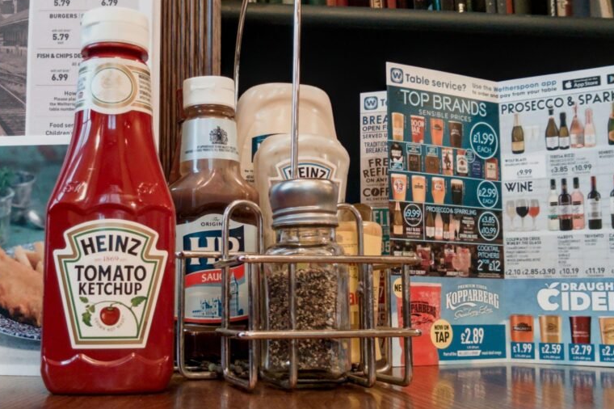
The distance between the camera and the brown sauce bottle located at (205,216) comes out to 23.1 inches.
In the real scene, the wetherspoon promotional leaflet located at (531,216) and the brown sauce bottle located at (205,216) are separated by 10.0 inches, point to point.
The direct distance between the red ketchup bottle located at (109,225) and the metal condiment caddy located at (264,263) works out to 3.2 inches.
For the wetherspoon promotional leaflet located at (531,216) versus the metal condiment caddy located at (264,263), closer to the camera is the metal condiment caddy.
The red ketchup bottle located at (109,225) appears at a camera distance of 19.8 inches.
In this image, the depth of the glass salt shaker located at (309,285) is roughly 20.7 inches.
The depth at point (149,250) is 20.0 inches.
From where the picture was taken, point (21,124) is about 25.8 inches away.
